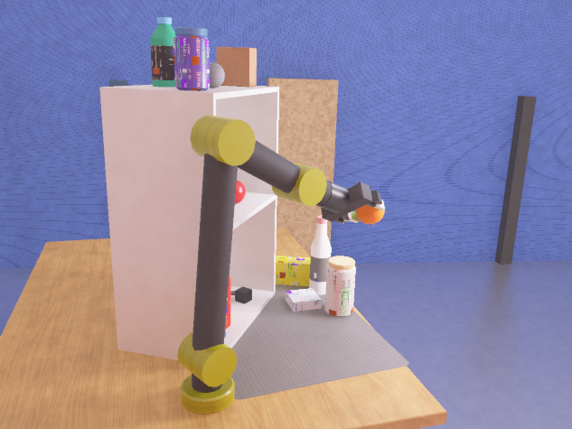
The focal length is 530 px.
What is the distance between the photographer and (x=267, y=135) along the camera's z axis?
1443 mm

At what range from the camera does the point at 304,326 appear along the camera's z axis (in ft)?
4.53

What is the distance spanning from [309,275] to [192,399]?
667 mm

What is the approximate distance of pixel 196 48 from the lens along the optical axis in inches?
41.61

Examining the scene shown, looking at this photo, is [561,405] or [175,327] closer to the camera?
[175,327]

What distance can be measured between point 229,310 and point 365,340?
1.137 ft

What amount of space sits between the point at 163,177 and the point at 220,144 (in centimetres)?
24.6

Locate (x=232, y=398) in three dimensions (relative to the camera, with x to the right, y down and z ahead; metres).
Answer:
(-0.106, 0.366, 1.061)

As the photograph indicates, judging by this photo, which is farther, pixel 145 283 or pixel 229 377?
pixel 145 283

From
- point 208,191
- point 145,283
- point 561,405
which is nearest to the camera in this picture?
point 208,191

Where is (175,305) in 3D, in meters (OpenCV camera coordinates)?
(-0.241, 0.200, 1.177)

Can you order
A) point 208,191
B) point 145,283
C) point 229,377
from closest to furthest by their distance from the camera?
point 208,191, point 229,377, point 145,283

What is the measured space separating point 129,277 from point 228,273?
30.5cm

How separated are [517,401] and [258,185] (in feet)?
5.40

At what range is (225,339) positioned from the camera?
1286 millimetres

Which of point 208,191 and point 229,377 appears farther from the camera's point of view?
point 229,377

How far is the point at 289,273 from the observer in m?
1.62

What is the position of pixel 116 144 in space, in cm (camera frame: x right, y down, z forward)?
(-35.1, -14.4, 111.7)

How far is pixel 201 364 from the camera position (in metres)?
1.00

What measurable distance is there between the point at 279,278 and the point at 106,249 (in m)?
0.68

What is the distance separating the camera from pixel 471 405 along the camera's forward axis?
2.28m

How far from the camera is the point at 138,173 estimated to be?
3.673ft

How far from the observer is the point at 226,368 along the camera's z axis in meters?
1.03
